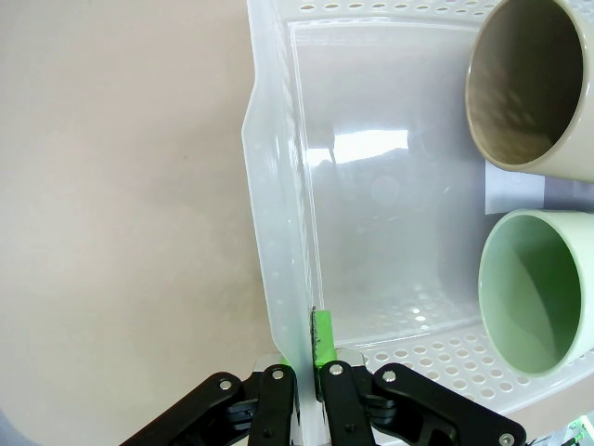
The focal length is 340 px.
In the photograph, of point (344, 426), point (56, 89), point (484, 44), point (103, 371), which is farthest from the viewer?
point (103, 371)

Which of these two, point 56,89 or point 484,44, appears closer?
point 484,44

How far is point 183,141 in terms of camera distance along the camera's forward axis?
0.187 meters

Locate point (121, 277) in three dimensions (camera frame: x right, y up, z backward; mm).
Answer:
(-122, -35, -212)

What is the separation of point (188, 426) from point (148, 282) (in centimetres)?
15.5

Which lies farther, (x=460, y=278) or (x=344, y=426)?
(x=460, y=278)

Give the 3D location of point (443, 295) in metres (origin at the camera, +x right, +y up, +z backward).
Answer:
(0.097, -0.045, -0.206)

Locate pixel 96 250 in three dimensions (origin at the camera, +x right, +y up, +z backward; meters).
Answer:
(-0.141, -0.016, -0.208)

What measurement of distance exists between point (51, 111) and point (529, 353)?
349mm

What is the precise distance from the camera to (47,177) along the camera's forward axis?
0.646ft

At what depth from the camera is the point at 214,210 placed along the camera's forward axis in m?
0.196

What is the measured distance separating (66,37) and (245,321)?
0.239m

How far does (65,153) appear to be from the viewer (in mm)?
192

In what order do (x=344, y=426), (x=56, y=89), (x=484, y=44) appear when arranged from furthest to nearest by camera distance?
(x=56, y=89) > (x=484, y=44) > (x=344, y=426)

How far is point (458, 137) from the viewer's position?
18.3 cm

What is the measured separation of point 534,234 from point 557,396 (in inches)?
7.90

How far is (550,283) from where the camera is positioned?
175 mm

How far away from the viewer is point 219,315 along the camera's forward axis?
214 millimetres

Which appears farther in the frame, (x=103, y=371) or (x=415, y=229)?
(x=103, y=371)

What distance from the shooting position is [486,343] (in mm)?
190

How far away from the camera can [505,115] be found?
15.8 cm

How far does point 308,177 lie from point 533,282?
6.25 inches

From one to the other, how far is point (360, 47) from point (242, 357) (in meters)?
0.213
